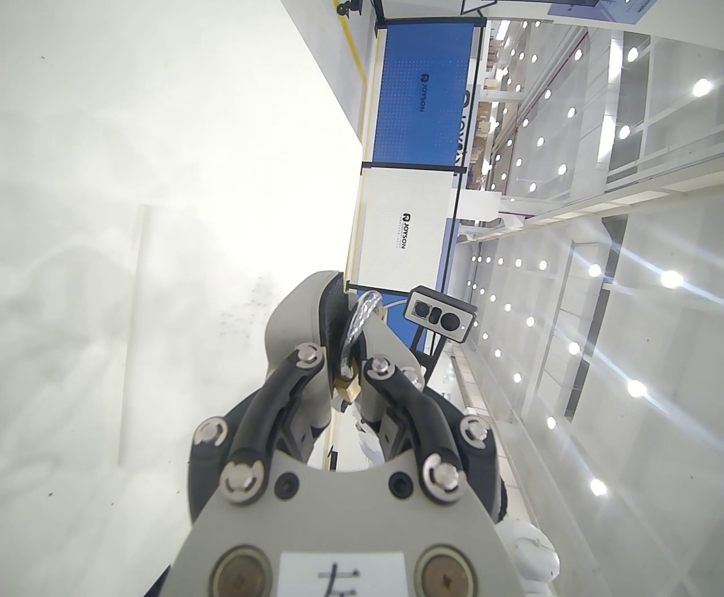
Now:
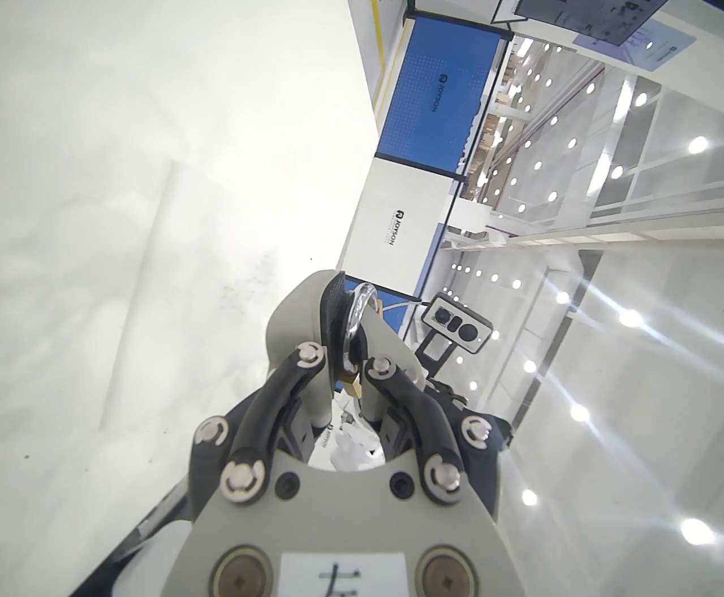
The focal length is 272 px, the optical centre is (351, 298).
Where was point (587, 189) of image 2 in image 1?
[597, 154]
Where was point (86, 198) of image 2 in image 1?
[68, 251]
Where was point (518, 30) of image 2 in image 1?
[490, 14]
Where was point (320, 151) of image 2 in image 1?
[300, 170]
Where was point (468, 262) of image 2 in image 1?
[488, 252]
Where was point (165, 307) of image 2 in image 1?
[164, 341]
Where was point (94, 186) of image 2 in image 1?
[74, 240]
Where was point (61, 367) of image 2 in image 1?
[71, 408]
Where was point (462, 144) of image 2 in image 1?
[457, 136]
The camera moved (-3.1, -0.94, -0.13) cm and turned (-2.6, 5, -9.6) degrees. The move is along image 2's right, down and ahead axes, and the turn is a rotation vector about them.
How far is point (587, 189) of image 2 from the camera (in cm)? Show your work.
Match in image 1: (597, 154)
Lens distortion: too large to triangulate
Depth: about 495.7 cm
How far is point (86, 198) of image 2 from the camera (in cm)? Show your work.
Match in image 1: (68, 251)
Lens distortion: too large to triangulate
Depth: about 12.8 cm
